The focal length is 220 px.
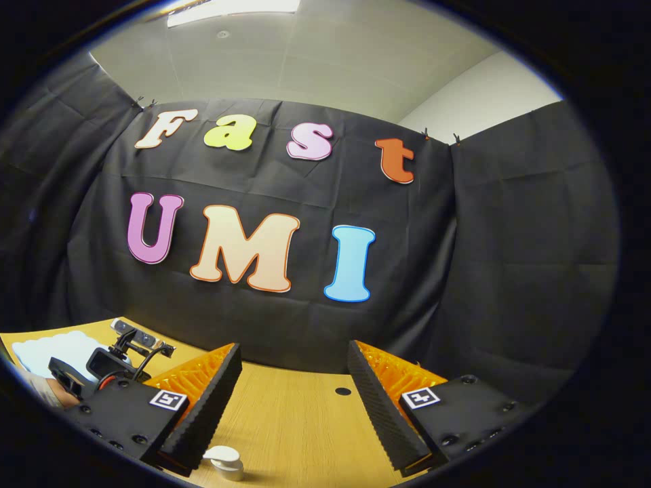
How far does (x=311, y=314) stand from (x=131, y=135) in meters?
1.40

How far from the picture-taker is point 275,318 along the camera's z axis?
718mm

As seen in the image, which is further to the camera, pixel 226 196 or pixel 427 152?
pixel 427 152

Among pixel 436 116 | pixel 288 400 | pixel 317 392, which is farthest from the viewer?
pixel 436 116

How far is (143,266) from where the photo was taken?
24.54 inches

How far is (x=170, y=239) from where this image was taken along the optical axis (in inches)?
25.96

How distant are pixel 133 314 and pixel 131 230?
40.8 centimetres

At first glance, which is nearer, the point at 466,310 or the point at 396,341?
the point at 466,310

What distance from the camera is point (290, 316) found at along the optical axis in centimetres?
72.8

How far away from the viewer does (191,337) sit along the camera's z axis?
2.112ft

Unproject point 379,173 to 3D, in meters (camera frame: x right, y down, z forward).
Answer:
(0.245, -0.351, 0.894)

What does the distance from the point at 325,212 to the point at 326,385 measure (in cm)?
73.7

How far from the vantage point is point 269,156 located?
843mm

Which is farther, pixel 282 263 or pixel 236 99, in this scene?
pixel 236 99

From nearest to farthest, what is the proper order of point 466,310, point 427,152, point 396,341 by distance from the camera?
point 466,310 < point 396,341 < point 427,152

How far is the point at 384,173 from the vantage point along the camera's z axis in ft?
2.93

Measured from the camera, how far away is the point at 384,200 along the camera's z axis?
0.87 m

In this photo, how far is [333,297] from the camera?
2.509 ft

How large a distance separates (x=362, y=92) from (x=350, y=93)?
0.14 meters

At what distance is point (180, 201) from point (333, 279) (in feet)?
2.22

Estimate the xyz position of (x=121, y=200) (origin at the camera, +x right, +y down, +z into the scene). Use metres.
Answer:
(-0.898, -0.237, 0.626)

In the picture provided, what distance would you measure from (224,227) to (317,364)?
0.70 meters

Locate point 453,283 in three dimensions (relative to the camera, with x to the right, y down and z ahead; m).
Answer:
(0.560, 0.186, 0.811)
